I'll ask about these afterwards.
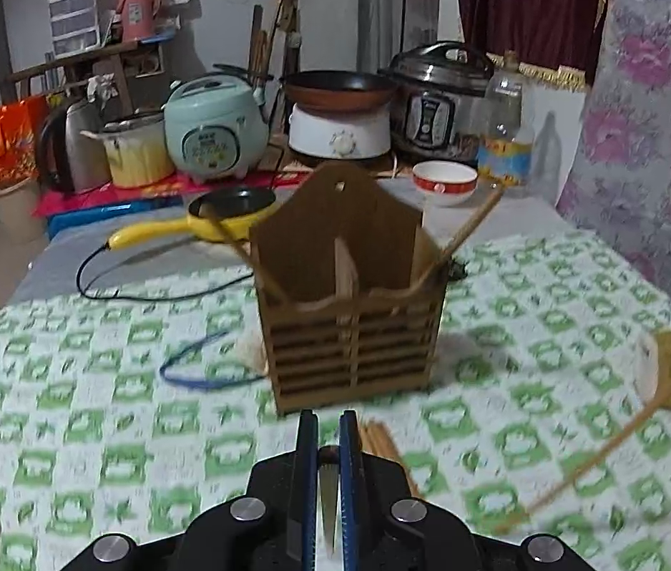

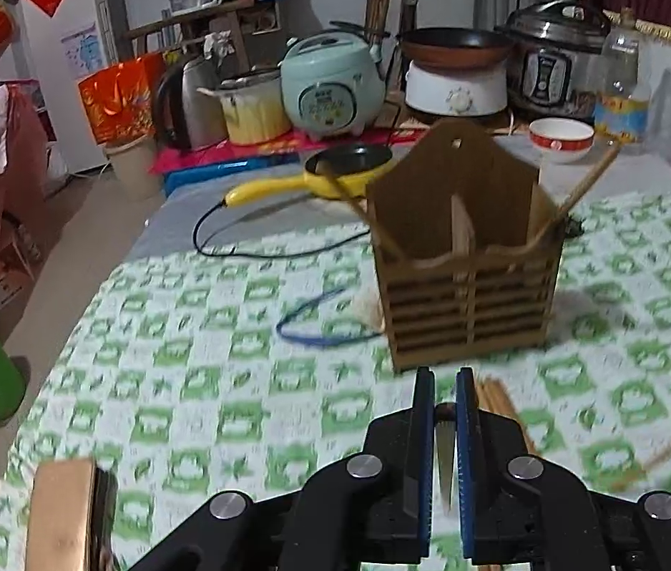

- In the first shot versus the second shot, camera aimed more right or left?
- right
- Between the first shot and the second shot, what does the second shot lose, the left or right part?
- right
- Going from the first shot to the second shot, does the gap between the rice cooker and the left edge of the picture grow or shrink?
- grow
